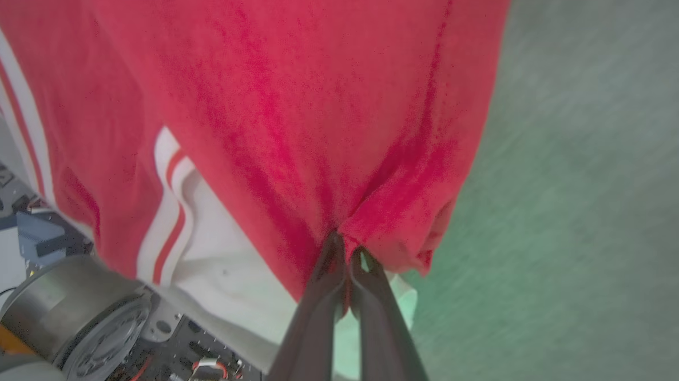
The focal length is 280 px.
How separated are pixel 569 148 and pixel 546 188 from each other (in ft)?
0.052

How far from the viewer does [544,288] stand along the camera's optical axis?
0.374ft

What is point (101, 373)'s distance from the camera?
0.326 metres

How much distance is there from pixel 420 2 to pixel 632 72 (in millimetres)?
73

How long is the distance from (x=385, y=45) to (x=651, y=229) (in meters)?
0.117

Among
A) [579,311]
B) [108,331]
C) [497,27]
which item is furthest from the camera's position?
[108,331]

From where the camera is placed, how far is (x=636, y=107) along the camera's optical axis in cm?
8.9

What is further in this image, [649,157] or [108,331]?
[108,331]

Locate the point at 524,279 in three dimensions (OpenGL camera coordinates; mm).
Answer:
(76, -36, -115)

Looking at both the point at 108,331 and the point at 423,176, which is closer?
the point at 423,176

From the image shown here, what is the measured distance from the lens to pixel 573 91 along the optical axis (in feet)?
0.298

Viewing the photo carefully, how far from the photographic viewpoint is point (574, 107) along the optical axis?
0.302 ft

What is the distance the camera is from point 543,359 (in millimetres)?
124

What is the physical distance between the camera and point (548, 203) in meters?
0.104

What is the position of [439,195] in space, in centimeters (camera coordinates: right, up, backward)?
(3.3, -0.2, -9.5)

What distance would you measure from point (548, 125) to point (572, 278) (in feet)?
0.206

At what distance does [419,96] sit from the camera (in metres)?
0.090

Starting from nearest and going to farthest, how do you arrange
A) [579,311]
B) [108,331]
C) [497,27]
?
[497,27] < [579,311] < [108,331]

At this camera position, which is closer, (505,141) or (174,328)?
(505,141)

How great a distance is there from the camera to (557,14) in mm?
85

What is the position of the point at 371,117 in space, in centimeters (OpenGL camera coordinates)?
(1.1, 2.4, -9.3)

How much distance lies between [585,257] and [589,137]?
4.7 centimetres

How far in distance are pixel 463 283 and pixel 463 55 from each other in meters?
0.090
